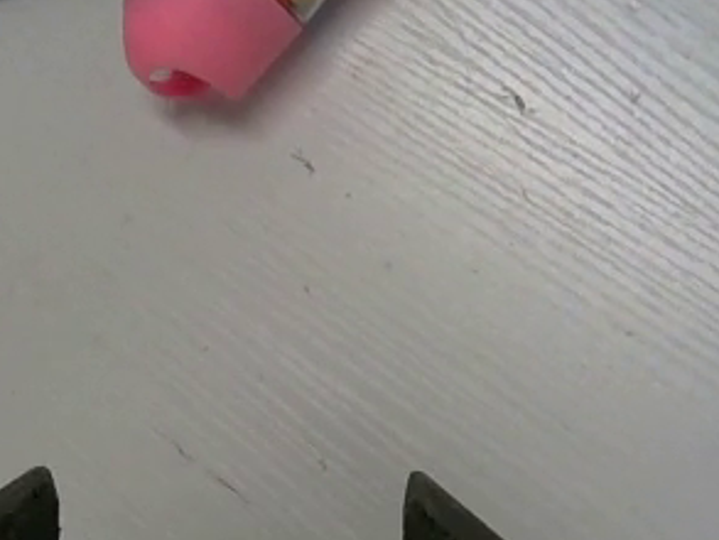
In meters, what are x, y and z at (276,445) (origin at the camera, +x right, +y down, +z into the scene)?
(-0.025, 0.052, 0.280)

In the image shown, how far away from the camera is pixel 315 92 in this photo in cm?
28.6

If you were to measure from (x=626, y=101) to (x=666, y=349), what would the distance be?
0.219ft

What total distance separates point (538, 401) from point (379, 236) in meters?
0.064

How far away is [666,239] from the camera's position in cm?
26.5

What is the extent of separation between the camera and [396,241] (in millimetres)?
278

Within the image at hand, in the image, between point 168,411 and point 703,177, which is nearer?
point 703,177

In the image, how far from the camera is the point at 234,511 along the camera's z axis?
281mm

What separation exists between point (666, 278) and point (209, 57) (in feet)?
0.439

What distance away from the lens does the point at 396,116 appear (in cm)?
28.1

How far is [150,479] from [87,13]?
146 mm

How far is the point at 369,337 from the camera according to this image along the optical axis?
0.278 meters

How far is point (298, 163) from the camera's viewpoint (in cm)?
28.6

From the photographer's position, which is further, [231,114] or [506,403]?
[231,114]

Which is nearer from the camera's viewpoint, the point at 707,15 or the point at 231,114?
the point at 707,15

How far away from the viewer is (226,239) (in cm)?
28.8

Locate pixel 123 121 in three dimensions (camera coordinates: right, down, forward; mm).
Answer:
(-73, -45, 297)

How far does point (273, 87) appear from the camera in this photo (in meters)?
0.289

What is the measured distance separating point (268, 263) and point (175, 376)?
0.045 m

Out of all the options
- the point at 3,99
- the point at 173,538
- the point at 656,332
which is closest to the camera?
the point at 656,332

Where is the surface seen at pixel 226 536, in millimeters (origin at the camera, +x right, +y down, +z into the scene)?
(-40, 80, 281)

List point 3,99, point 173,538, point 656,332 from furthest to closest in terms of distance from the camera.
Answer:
point 3,99, point 173,538, point 656,332

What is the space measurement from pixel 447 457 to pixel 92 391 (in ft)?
0.365
